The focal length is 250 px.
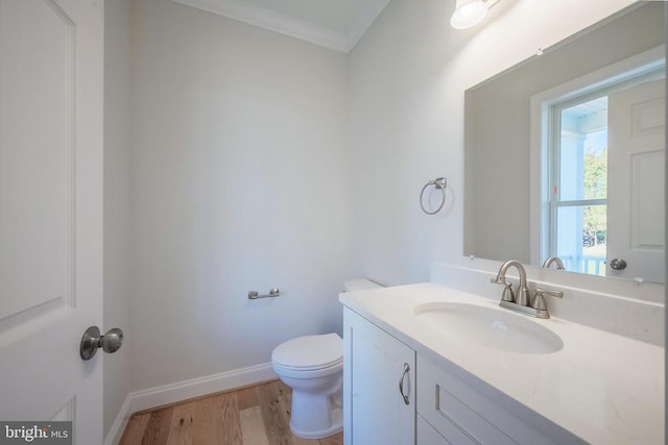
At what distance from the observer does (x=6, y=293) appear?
398 millimetres

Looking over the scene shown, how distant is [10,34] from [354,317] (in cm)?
111

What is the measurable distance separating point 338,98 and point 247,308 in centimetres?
181

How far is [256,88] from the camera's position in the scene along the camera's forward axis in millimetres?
1842

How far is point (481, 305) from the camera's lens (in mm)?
937

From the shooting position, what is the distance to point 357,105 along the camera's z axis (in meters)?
2.02

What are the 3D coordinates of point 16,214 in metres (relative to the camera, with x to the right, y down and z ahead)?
(-0.53, -0.01, 0.42)

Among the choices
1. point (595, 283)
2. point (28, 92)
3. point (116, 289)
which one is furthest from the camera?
point (116, 289)

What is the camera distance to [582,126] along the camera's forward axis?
0.80m

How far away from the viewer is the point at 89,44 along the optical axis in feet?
1.94

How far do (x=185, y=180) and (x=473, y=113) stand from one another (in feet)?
5.58

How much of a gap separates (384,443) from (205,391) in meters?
1.41

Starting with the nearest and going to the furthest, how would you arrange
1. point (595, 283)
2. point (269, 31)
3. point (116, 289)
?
point (595, 283)
point (116, 289)
point (269, 31)

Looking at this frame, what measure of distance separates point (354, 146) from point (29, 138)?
1.81 meters

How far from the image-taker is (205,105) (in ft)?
5.60

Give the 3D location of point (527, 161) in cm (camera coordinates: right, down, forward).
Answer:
(74, -23, 97)

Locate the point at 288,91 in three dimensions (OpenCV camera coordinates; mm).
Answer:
(-346, -1004, 1938)

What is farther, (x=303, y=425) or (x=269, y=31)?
(x=269, y=31)

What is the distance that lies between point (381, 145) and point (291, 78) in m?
0.89

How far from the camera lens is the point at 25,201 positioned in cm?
44

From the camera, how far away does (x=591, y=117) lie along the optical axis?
0.78 meters

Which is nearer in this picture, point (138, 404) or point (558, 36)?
point (558, 36)

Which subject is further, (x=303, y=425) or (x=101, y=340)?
(x=303, y=425)
